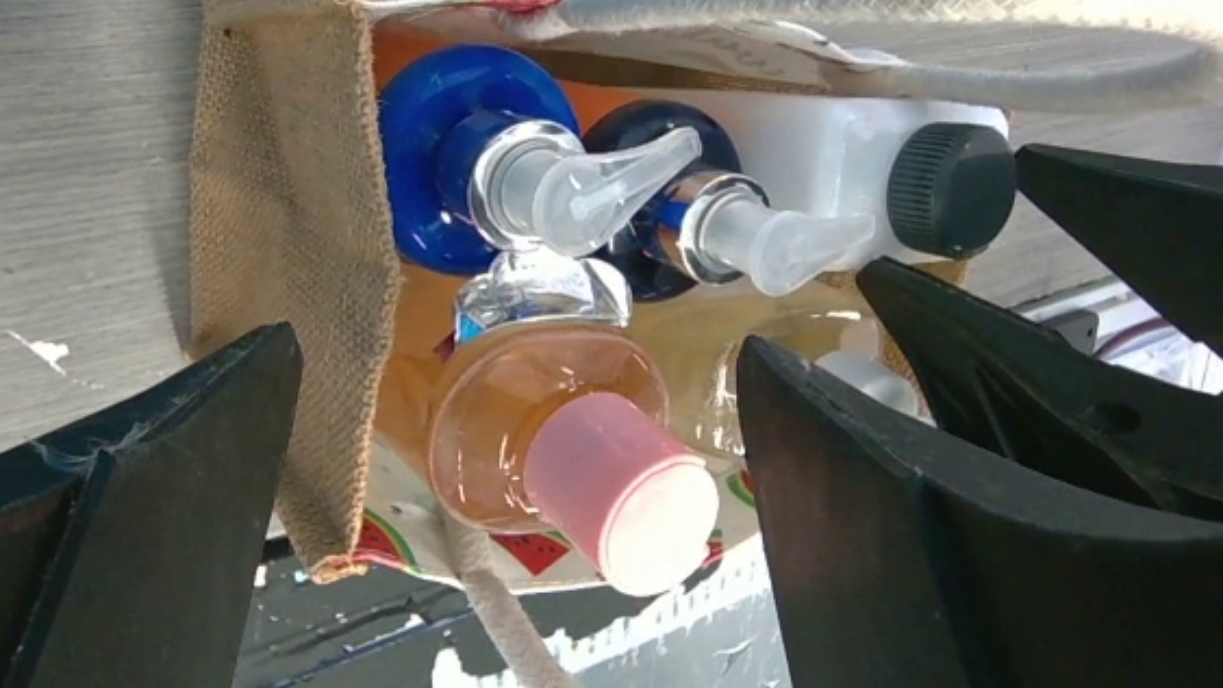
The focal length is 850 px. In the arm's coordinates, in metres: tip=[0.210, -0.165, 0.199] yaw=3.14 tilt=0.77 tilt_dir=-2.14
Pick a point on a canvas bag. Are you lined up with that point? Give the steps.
Canvas bag: pixel (290, 202)
Going straight down, the gripper lands at: (408, 270)
Offset right in the picture: about -0.013 m
Offset up in the picture: about 0.006 m
Picture right, in the arm's axes = (cos(yaw), sin(yaw)) = (cos(3.14), sin(3.14)) = (-1.000, 0.002)
Picture up, in the arm's axes = (-sin(yaw), cos(yaw)) = (-0.002, -1.000)
Move = offset right * picture right + offset up * picture up = -0.013 * (-1.000, 0.002) + 0.006 * (-0.002, -1.000) = (0.013, -0.006) m
New position = tip + move = (0.210, -0.165) + (0.013, -0.006) = (0.223, -0.171) m
Distance to move = sqrt(0.013^2 + (-0.006)^2) = 0.014 m
Lined up (within 0.02 m)? 0.014 < 0.02, so yes
